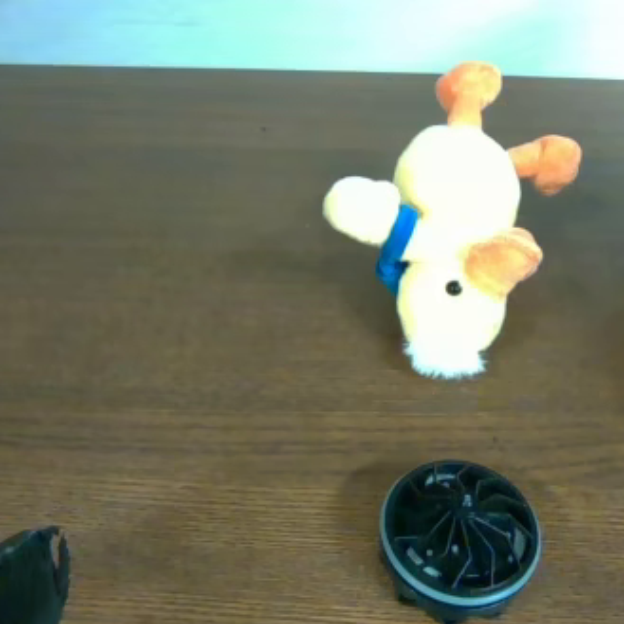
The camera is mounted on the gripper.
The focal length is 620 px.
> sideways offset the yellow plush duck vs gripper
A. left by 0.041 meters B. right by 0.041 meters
B
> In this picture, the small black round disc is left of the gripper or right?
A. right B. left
A
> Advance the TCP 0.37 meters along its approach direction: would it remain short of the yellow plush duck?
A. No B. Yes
A
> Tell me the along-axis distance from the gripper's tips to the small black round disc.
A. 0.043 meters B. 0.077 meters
B
